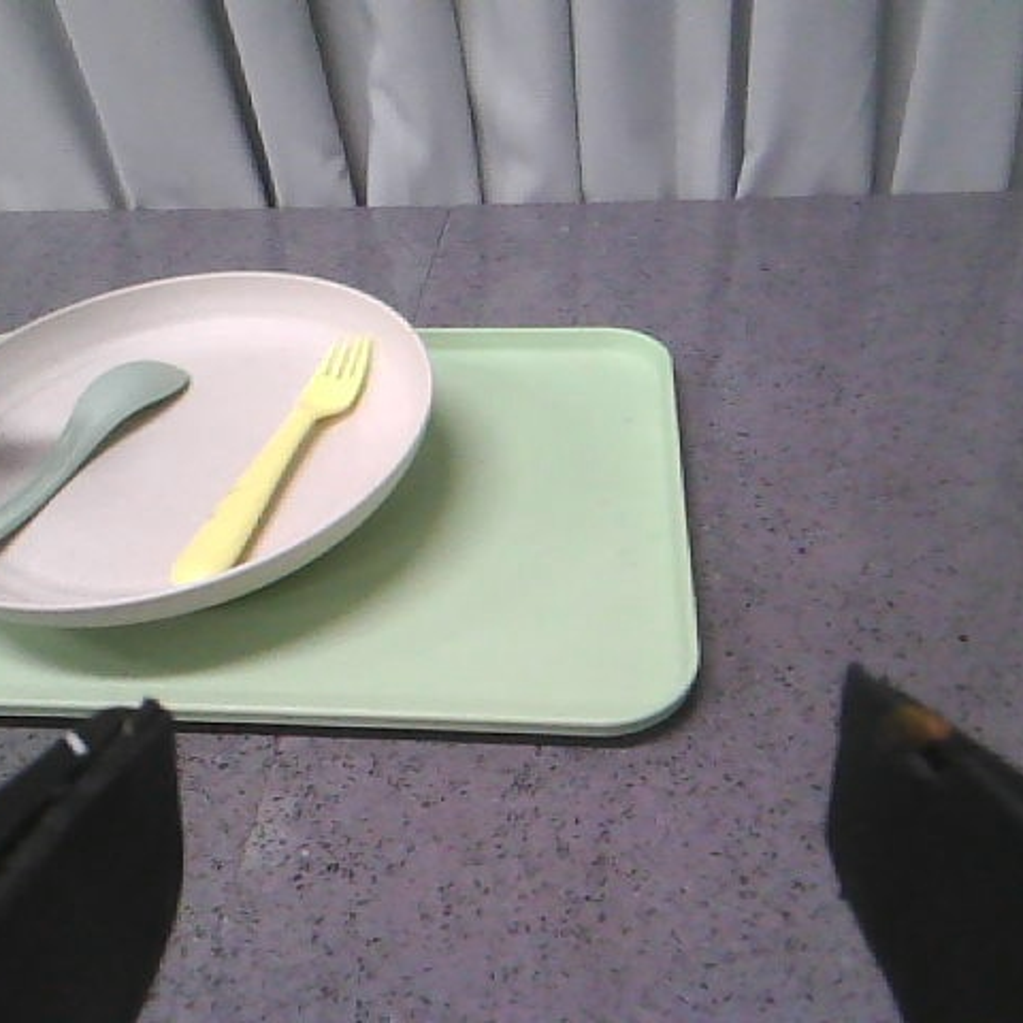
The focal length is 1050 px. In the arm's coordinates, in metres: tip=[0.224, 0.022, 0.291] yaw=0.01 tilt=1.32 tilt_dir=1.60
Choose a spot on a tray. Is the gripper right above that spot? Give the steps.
Tray: at (514, 591)
Where the gripper would land: below the picture
Error right in the picture: about -0.005 m
Error up in the picture: about 0.229 m
Picture right, in the arm's axes = (cos(yaw), sin(yaw)) = (cos(0.01), sin(0.01)) = (1.000, 0.010)
Picture up, in the arm's axes = (-sin(yaw), cos(yaw)) = (-0.010, 1.000)
Move = error right * picture right + error up * picture up = -0.005 * (1.000, 0.010) + 0.229 * (-0.010, 1.000) = (-0.007, 0.229) m
Target = tip + move = (0.224, 0.022) + (-0.007, 0.229) = (0.217, 0.251) m
Distance to move = sqrt((-0.007)^2 + 0.229^2) = 0.229 m
Lined up (within 0.02 m)? 0.229 >= 0.02, so no
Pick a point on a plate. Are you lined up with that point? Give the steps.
Plate: at (250, 335)
Where the gripper would land: below the picture
Error right in the picture: about -0.131 m
Error up in the picture: about 0.401 m
Picture right, in the arm's axes = (cos(yaw), sin(yaw)) = (cos(0.01), sin(0.01)) = (1.000, 0.010)
Picture up, in the arm's axes = (-sin(yaw), cos(yaw)) = (-0.010, 1.000)
Move = error right * picture right + error up * picture up = -0.131 * (1.000, 0.010) + 0.401 * (-0.010, 1.000) = (-0.135, 0.400) m
Target = tip + move = (0.224, 0.022) + (-0.135, 0.400) = (0.089, 0.422) m
Distance to move = sqrt((-0.135)^2 + 0.400^2) = 0.422 m
Lined up (within 0.02 m)? 0.422 >= 0.02, so no
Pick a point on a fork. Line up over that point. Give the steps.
Fork: at (335, 384)
Where the gripper would land: below the picture
Error right in the picture: about -0.086 m
Error up in the picture: about 0.369 m
Picture right, in the arm's axes = (cos(yaw), sin(yaw)) = (cos(0.01), sin(0.01)) = (1.000, 0.010)
Picture up, in the arm's axes = (-sin(yaw), cos(yaw)) = (-0.010, 1.000)
Move = error right * picture right + error up * picture up = -0.086 * (1.000, 0.010) + 0.369 * (-0.010, 1.000) = (-0.090, 0.368) m
Target = tip + move = (0.224, 0.022) + (-0.090, 0.368) = (0.134, 0.390) m
Distance to move = sqrt((-0.090)^2 + 0.368^2) = 0.379 m
Lined up to begin with (within 0.02 m)? 0.379 >= 0.02, so no
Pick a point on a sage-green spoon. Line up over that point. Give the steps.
Sage-green spoon: at (126, 388)
Where the gripper would land: below the picture
Error right in the picture: about -0.187 m
Error up in the picture: about 0.371 m
Picture right, in the arm's axes = (cos(yaw), sin(yaw)) = (cos(0.01), sin(0.01)) = (1.000, 0.010)
Picture up, in the arm's axes = (-sin(yaw), cos(yaw)) = (-0.010, 1.000)
Move = error right * picture right + error up * picture up = -0.187 * (1.000, 0.010) + 0.371 * (-0.010, 1.000) = (-0.191, 0.369) m
Target = tip + move = (0.224, 0.022) + (-0.191, 0.369) = (0.033, 0.391) m
Distance to move = sqrt((-0.191)^2 + 0.369^2) = 0.416 m
Lined up to begin with (within 0.02 m)? 0.416 >= 0.02, so no
